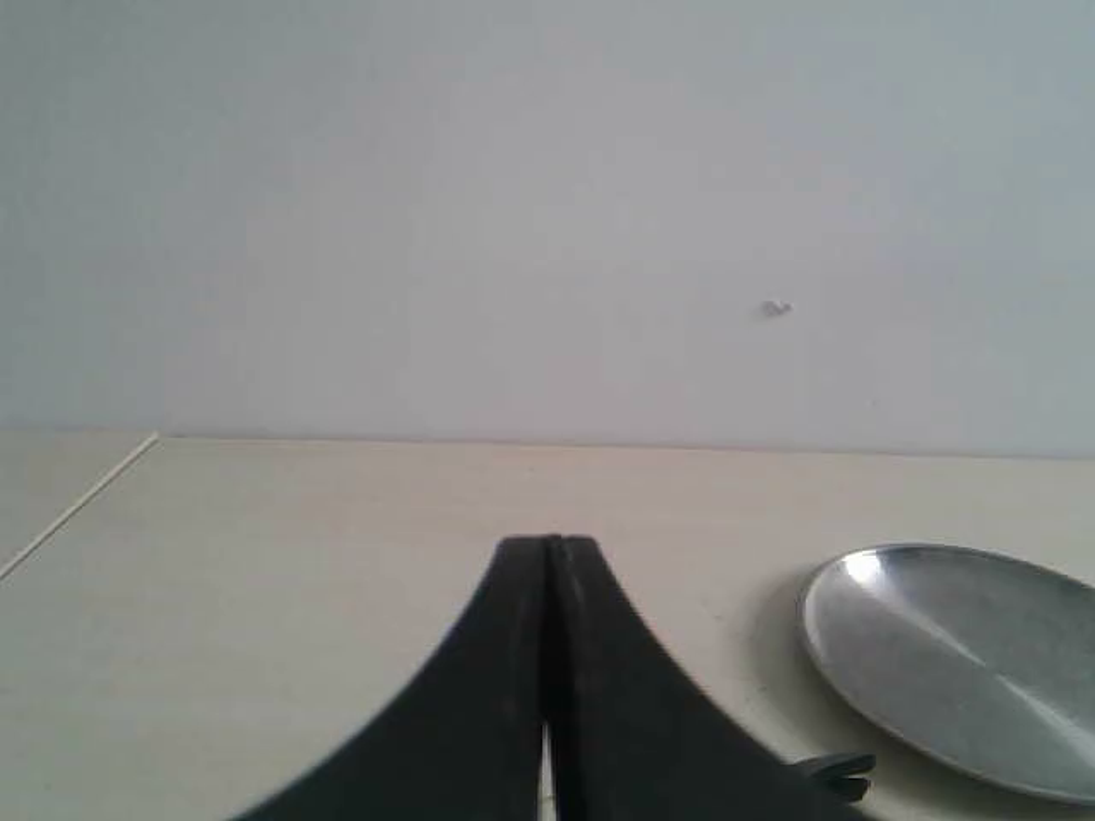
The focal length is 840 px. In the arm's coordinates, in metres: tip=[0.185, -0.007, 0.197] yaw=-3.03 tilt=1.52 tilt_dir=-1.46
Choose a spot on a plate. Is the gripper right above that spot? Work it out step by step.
Plate: pixel (957, 659)
Going straight down, the gripper lands: below the picture
Error right in the picture ≈ 0.217 m
Error up in the picture ≈ 0.254 m
Picture right, in the arm's axes = (cos(yaw), sin(yaw)) = (cos(-3.03), sin(-3.03)) = (-0.994, -0.111)
Picture up, in the arm's axes = (-sin(yaw), cos(yaw)) = (0.111, -0.994)
Move = error right × picture right + error up × picture up = 0.217 × (-0.994, -0.111) + 0.254 × (0.111, -0.994) = (-0.188, -0.277) m
Target = tip + move = (0.185, -0.007) + (-0.188, -0.277) = (-0.003, -0.284) m
Length of the move = √((-0.188)² + (-0.277)²) = 0.335 m
Lined up (within 0.02 m)? 0.335 ≥ 0.02, so no
